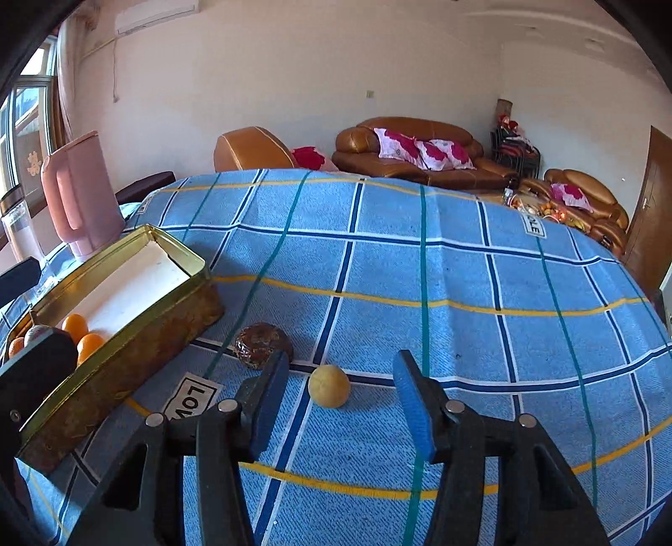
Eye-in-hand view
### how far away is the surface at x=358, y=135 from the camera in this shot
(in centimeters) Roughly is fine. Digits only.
213

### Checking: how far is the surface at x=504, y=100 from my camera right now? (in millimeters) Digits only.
2609

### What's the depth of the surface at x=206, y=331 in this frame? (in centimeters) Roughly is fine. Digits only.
20

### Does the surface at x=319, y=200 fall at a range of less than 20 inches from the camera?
yes

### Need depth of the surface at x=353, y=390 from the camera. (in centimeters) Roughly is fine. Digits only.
16

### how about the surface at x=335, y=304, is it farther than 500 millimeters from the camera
no

